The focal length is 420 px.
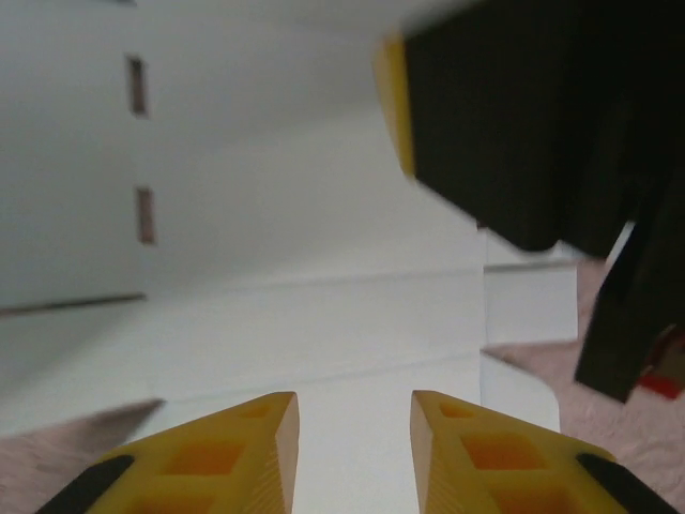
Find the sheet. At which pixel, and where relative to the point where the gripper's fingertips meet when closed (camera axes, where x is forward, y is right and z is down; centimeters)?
(269, 268), offset (7.5, -3.3, -3.1)

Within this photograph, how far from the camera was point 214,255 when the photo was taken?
16.0cm

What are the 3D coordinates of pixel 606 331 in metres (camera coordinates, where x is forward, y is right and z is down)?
(0.068, 0.042, 0.012)

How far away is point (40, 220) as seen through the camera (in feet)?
0.461

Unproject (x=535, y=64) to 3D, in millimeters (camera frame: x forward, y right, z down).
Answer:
(68, 31, -32)

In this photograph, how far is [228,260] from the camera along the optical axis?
6.39 inches

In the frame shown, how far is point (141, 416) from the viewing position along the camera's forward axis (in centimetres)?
15.2

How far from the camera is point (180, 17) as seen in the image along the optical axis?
0.154 meters

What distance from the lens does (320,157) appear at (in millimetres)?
174

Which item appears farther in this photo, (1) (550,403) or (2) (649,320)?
(1) (550,403)

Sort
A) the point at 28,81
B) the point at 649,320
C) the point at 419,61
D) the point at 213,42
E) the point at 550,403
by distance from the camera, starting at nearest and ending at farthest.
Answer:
1. the point at 649,320
2. the point at 419,61
3. the point at 28,81
4. the point at 213,42
5. the point at 550,403

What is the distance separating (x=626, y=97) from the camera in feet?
0.230

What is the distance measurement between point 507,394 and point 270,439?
174 millimetres

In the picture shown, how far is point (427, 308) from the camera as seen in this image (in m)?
0.193

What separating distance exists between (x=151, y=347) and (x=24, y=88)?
0.319ft

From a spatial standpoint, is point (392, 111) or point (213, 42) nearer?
point (392, 111)

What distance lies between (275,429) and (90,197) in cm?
11.8
